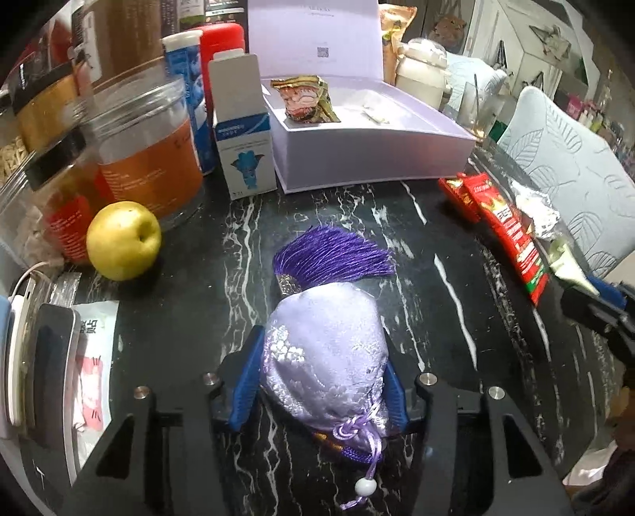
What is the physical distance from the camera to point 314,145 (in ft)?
0.558

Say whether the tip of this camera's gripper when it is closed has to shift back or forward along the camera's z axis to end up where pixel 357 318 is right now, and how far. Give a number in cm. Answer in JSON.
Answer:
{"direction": "back", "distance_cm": 3.8}

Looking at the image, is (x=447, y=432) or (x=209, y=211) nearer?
(x=447, y=432)

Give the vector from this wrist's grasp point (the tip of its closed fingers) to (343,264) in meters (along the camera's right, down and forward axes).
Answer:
(0.018, -0.038, 0.027)

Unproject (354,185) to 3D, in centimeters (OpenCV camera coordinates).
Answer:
(3.5, -7.7, 21.5)

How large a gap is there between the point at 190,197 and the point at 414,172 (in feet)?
0.701

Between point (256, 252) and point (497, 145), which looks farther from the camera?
point (497, 145)

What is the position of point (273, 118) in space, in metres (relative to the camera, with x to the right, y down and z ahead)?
(-0.037, -0.129, 0.178)

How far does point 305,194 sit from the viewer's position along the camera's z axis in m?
0.202

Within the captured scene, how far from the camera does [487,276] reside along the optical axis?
167 millimetres

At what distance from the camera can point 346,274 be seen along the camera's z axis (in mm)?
154

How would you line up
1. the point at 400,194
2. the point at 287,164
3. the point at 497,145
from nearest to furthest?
the point at 287,164 → the point at 400,194 → the point at 497,145

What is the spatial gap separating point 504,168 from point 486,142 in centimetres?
11.6

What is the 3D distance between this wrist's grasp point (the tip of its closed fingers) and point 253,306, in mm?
41

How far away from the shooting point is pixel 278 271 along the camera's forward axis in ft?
0.493

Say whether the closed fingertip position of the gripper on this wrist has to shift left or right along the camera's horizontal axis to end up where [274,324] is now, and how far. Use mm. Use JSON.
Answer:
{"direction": "left", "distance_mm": 18}

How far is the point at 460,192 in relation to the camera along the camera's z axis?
18.9cm

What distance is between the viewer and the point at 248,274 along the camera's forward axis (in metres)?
0.153

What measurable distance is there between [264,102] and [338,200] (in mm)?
101

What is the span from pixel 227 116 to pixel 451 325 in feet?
0.670

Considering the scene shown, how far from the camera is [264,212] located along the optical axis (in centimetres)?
18.5

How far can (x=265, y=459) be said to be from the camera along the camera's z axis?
9.2 centimetres

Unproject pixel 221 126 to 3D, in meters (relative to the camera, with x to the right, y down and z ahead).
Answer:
(-0.064, -0.097, 0.136)

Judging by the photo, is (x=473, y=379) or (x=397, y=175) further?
(x=397, y=175)

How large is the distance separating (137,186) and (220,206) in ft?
0.243

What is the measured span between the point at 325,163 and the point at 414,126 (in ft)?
0.699

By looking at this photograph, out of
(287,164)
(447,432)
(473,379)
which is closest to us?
(447,432)
